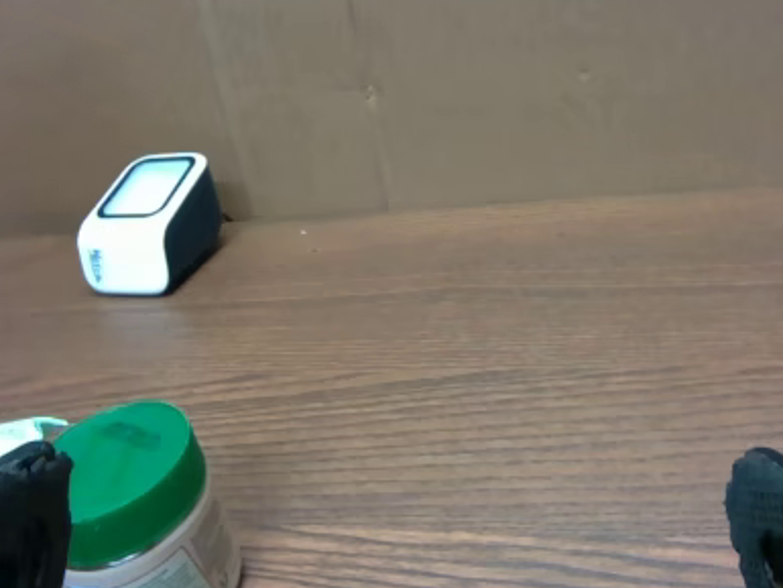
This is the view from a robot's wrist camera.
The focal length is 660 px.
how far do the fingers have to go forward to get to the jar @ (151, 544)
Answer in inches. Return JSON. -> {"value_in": 4.0}
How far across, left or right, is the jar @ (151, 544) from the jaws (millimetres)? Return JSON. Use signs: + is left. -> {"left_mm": 99}
